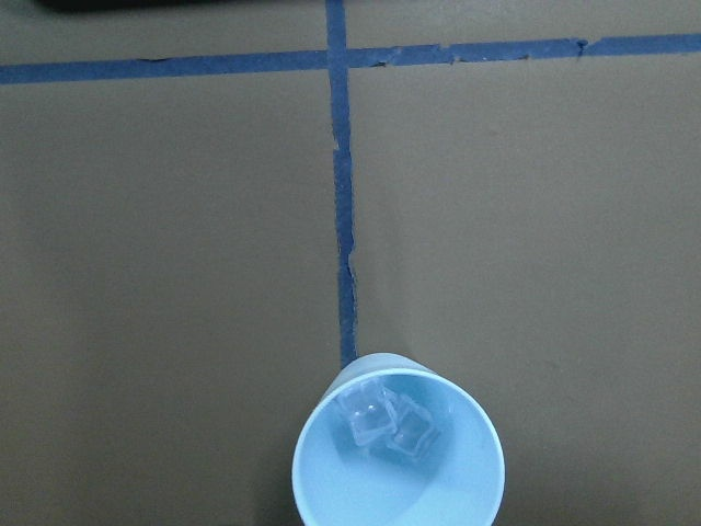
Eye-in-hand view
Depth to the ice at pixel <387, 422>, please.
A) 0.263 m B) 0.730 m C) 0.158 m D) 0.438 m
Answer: A
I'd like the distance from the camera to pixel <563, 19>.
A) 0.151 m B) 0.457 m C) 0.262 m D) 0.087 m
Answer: C
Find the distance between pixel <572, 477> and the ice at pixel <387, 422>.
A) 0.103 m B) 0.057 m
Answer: A
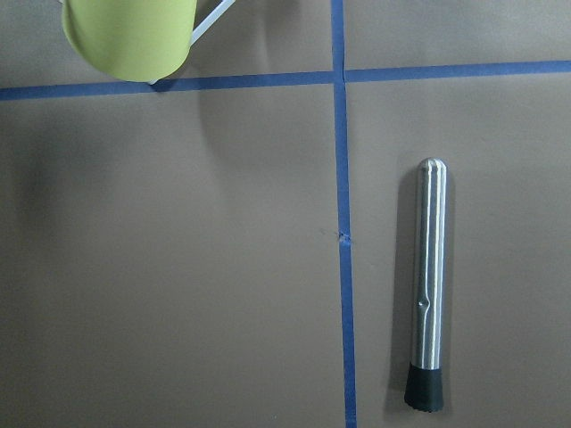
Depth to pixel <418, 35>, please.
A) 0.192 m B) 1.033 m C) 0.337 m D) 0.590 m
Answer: C
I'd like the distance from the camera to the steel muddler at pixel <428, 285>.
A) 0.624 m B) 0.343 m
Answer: B
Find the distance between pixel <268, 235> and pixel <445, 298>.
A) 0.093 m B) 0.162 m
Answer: B
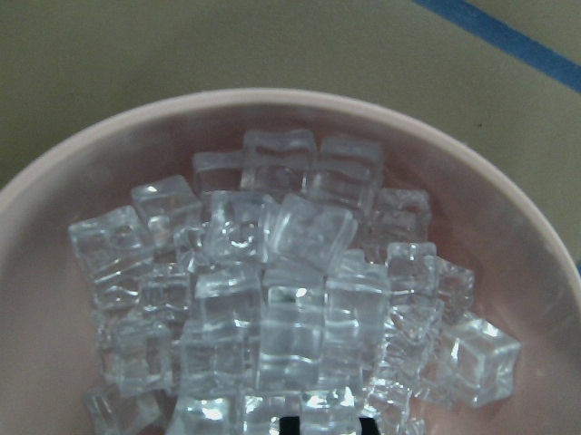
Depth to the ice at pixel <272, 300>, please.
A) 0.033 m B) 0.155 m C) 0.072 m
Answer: B
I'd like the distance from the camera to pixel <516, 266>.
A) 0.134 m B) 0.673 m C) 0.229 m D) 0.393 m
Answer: A
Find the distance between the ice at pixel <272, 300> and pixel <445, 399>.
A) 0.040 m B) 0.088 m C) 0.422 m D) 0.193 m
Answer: B
